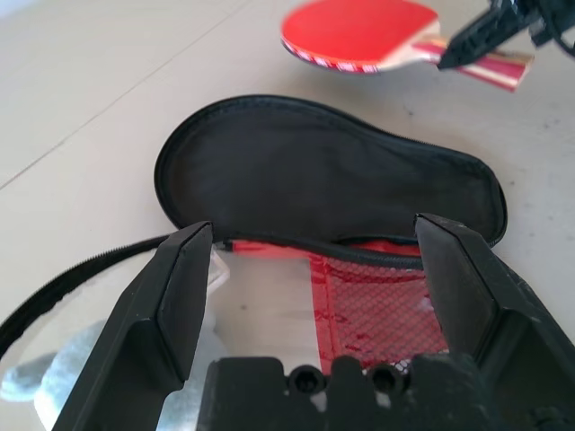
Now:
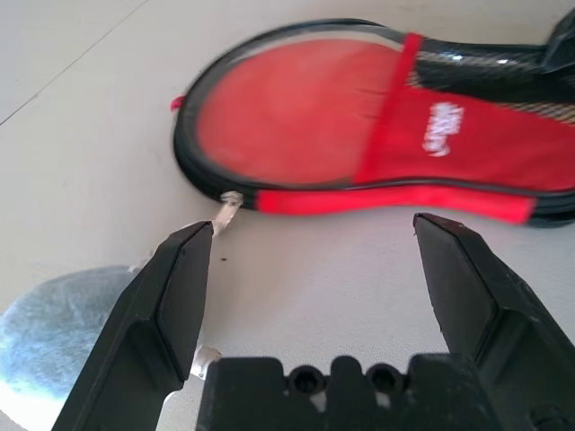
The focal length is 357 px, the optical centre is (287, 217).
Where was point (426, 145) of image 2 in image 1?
moved
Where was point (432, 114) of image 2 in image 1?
moved
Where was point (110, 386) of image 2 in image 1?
on the gripper
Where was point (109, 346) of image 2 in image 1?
on the gripper
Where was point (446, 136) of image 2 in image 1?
moved
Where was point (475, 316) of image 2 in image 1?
on the gripper
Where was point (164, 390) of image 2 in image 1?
on the gripper
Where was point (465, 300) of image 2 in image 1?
on the gripper
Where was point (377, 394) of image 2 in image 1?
on the gripper
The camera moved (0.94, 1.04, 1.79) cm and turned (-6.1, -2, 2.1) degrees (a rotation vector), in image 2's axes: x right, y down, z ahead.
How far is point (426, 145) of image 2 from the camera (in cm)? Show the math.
Same point in image 1: it moved, so can't triangulate
Depth ~ 21.5 cm
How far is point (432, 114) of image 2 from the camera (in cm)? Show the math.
Same point in image 1: it moved, so can't triangulate
Depth ~ 22.8 cm
